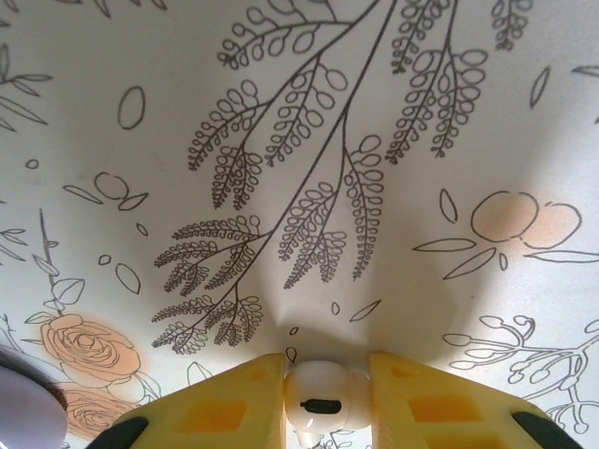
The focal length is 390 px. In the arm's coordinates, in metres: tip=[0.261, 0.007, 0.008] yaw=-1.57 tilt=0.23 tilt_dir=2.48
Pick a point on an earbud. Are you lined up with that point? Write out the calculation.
Earbud: pixel (325, 394)
Spot straight below the gripper: (327, 370)
Offset right in the picture ~ 0.000 m
Offset up in the picture ~ 0.004 m
Picture right, in the arm's axes = (cos(yaw), sin(yaw)) = (cos(-1.57), sin(-1.57)) = (0.001, -1.000)
Picture up, in the arm's axes = (-sin(yaw), cos(yaw)) = (1.000, 0.001)
Move = offset right * picture right + offset up * picture up = 0.000 * (0.001, -1.000) + 0.004 * (1.000, 0.001) = (0.004, 0.000) m
Target = tip + move = (0.261, 0.007) + (0.004, 0.000) = (0.265, 0.007) m
Length of the move = sqrt(0.004**2 + 0.000**2) = 0.004 m
Lined up (within 0.02 m)? 0.004 < 0.02, so yes
